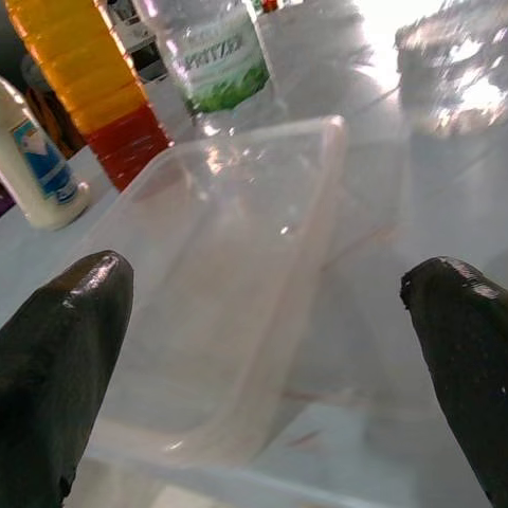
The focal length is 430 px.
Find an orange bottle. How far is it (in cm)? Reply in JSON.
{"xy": [77, 50], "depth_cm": 28.1}
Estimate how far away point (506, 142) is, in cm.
21.7
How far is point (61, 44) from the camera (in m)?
0.279
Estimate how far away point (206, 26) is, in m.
0.244
